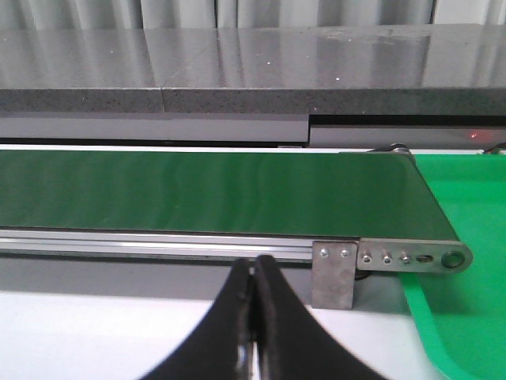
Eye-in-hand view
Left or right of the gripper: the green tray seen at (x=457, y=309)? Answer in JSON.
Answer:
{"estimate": "right"}
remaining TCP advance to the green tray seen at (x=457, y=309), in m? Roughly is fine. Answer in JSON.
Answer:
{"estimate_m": 0.17}
